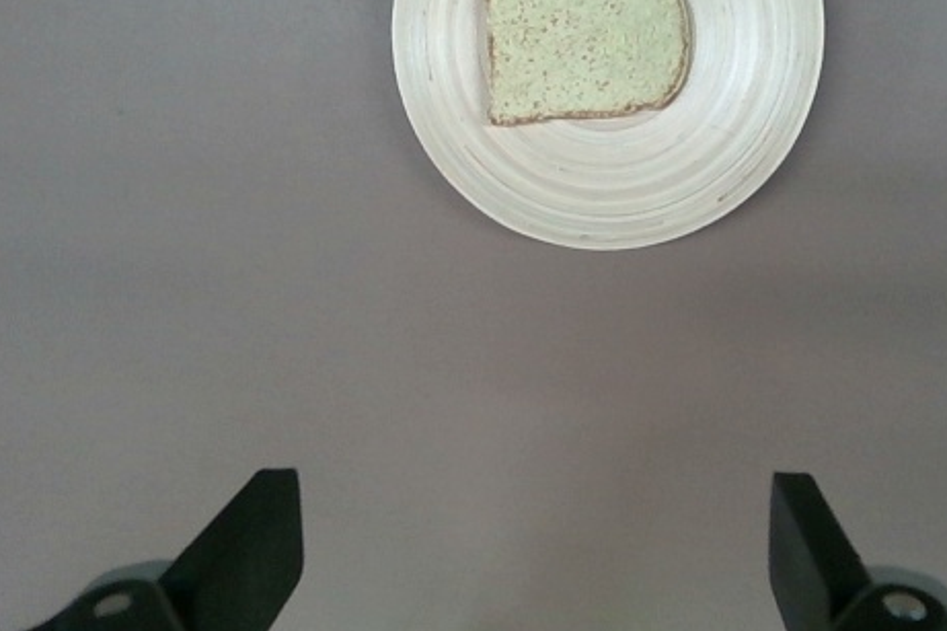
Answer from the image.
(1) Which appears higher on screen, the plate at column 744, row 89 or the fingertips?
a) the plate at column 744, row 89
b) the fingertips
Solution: a)
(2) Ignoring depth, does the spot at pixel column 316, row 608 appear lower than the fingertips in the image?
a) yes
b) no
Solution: a)
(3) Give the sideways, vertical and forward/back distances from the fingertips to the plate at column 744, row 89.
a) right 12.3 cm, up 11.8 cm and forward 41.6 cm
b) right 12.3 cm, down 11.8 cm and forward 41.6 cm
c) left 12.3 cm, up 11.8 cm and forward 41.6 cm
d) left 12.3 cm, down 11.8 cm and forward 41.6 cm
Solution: a)
